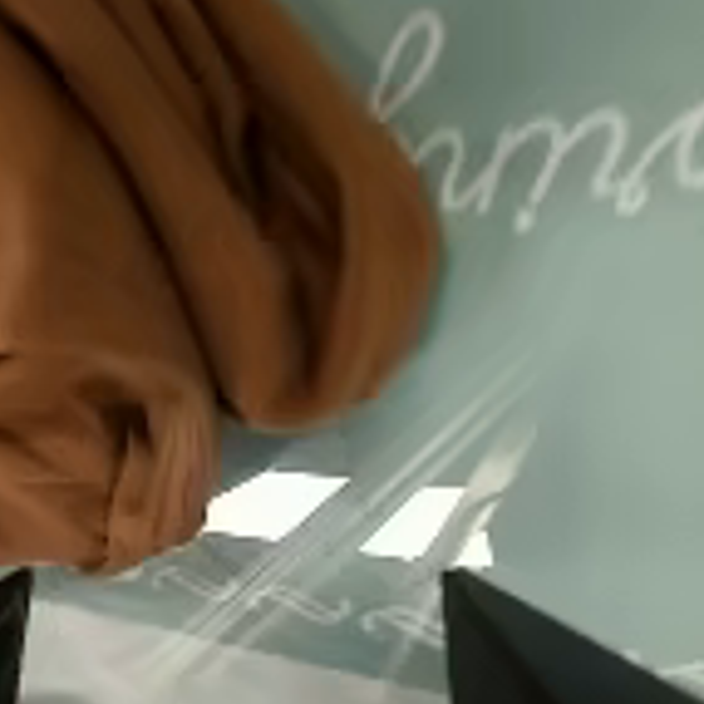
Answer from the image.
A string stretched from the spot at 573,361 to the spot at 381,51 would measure 6.9 centimeters.
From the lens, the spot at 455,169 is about 21.8 centimeters away.
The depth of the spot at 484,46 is 19.9 centimeters.
